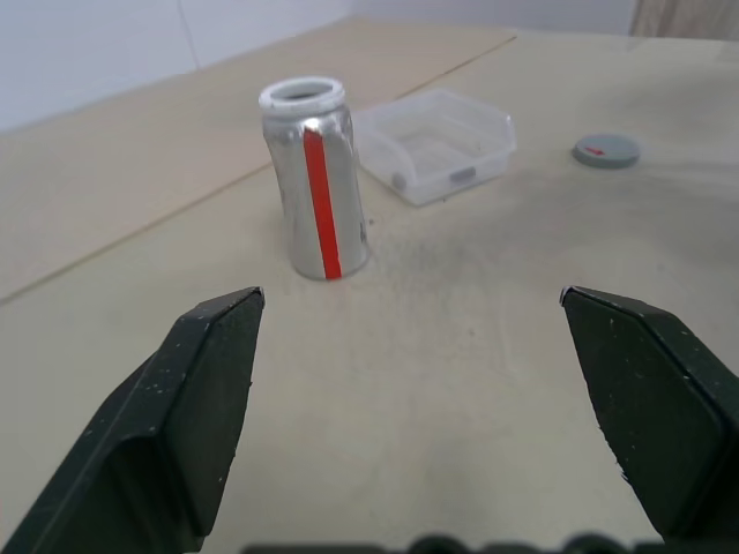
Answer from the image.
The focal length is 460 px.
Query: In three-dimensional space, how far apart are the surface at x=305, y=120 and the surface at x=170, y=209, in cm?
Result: 18 centimeters
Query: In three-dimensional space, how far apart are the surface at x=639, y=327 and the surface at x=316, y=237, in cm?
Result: 20 centimeters
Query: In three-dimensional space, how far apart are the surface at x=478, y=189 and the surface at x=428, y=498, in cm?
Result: 24 centimeters
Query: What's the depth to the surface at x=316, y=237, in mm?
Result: 263 millimeters
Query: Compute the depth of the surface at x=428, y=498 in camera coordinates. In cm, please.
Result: 17 centimeters
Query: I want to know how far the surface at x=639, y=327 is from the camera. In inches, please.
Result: 3 inches
